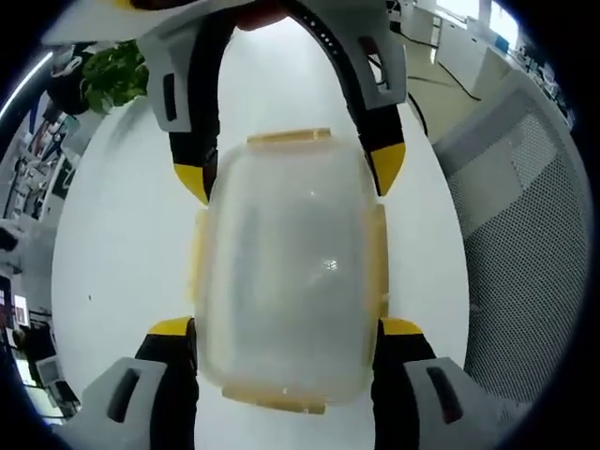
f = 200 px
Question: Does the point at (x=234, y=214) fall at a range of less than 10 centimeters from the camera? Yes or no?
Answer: no

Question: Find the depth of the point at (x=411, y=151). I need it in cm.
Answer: 19.6 centimeters

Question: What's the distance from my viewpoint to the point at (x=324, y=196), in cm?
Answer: 16.2 centimeters

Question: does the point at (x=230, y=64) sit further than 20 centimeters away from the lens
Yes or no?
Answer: yes

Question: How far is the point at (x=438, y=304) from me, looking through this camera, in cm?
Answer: 14.3 centimeters

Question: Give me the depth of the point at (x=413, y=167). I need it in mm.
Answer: 189 millimeters

